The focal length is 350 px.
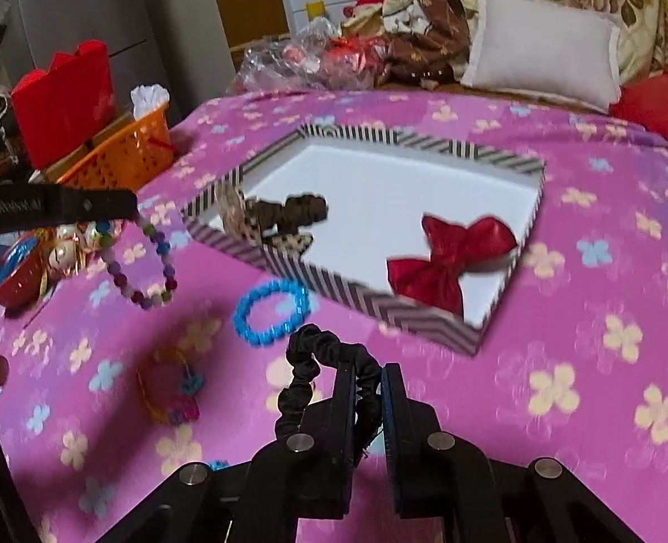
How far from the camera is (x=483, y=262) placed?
0.860 ft

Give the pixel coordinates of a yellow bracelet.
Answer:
(169, 387)

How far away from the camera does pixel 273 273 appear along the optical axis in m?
0.299

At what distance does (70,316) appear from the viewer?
335 mm

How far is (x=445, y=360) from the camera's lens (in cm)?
21.1

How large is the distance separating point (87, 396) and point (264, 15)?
139.4 centimetres

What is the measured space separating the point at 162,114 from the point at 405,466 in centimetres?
66.1

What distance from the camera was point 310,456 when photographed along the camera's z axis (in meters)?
0.068

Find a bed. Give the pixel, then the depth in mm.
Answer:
(609, 247), 244 mm

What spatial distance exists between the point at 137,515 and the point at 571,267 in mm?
311

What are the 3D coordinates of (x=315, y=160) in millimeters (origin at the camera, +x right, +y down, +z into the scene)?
(-26, -148, 446)

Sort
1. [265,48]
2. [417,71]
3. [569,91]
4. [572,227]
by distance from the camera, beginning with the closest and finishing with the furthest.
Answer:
[572,227] → [569,91] → [417,71] → [265,48]

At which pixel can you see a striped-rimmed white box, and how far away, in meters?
(357, 300), 0.240 meters

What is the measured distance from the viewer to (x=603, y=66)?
537 mm

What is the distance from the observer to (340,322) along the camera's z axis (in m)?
0.252

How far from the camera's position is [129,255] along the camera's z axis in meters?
0.395

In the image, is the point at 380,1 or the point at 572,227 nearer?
the point at 572,227

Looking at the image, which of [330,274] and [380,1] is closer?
[330,274]

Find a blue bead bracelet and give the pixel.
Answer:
(272,310)

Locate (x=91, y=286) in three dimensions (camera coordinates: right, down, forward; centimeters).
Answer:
(-31.6, 1.5, 36.9)

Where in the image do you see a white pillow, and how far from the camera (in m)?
(542,50), 0.601 m

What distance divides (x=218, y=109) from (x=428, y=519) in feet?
2.901
